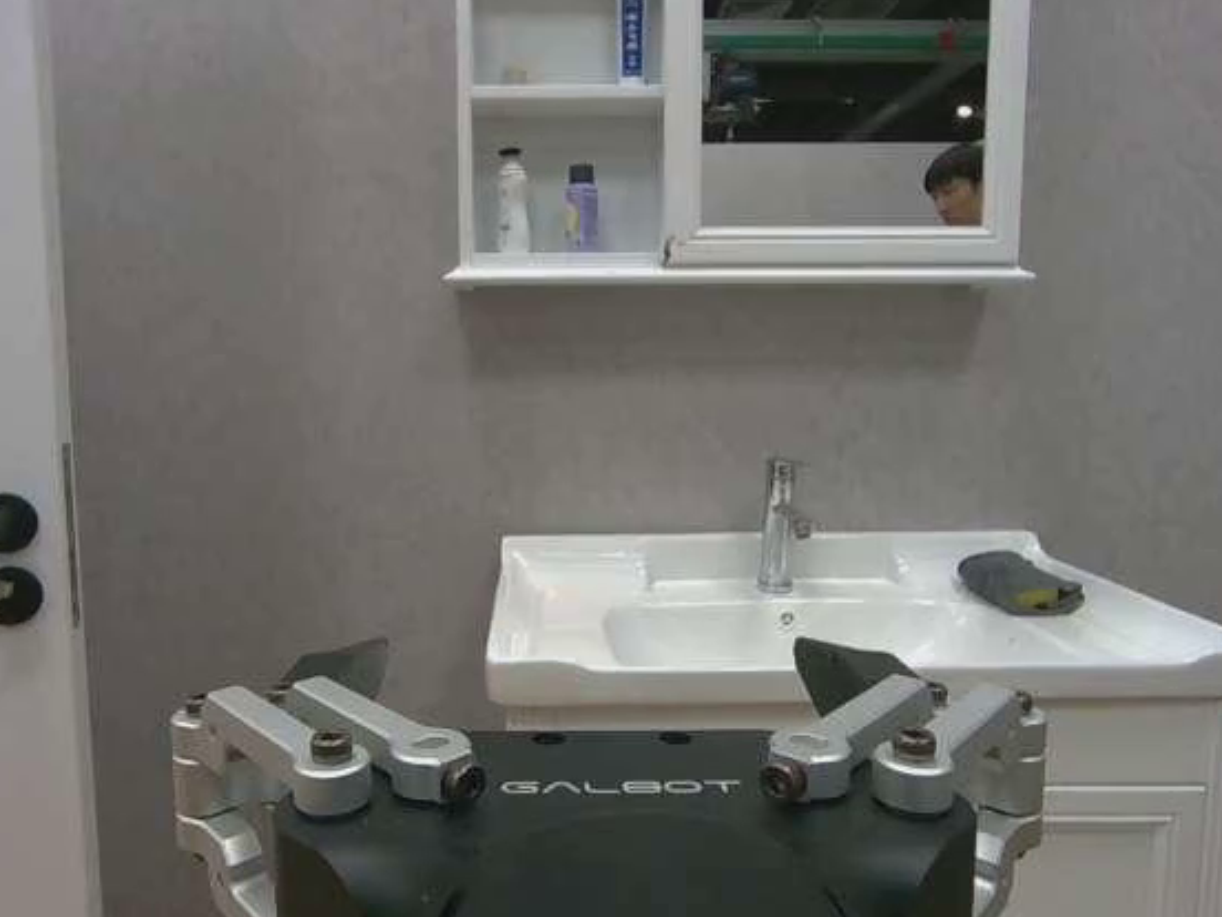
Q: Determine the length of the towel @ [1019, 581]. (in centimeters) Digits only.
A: 15.4
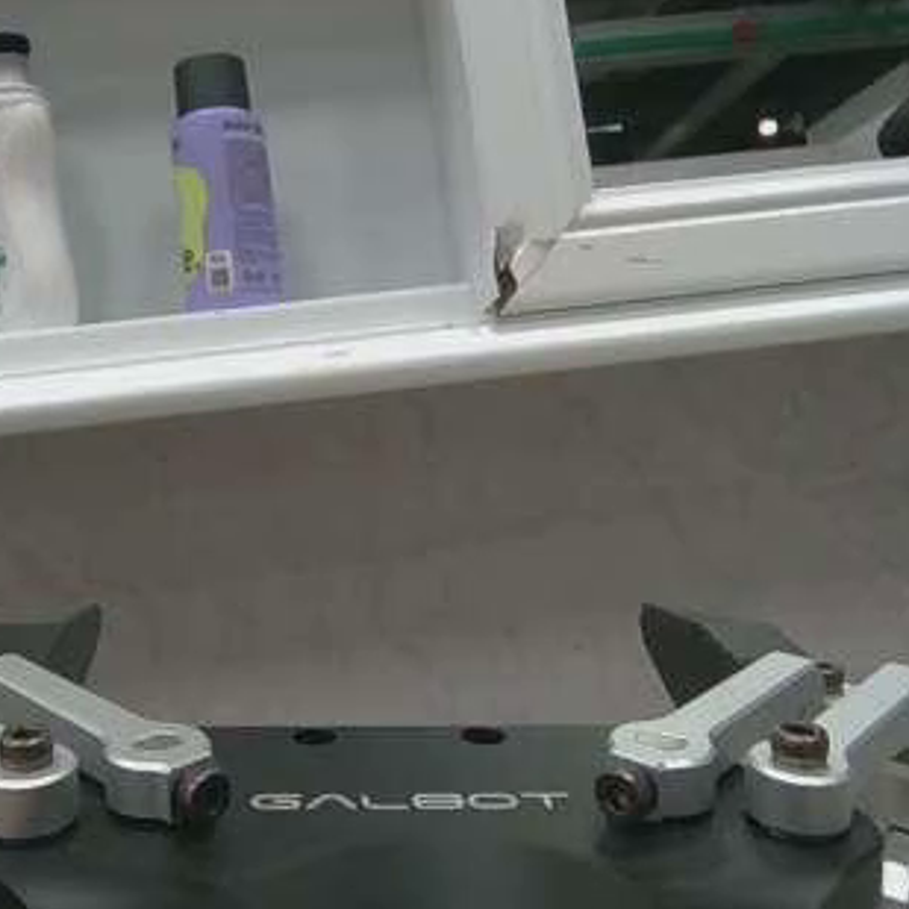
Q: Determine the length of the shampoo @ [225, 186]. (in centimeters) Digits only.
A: 12.0
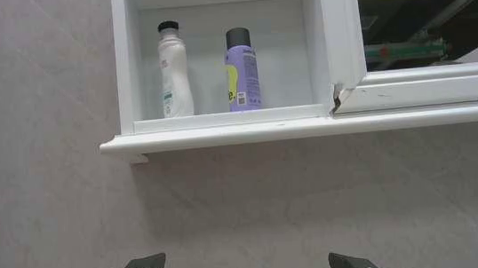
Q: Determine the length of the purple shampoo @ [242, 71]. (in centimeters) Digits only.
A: 11.9
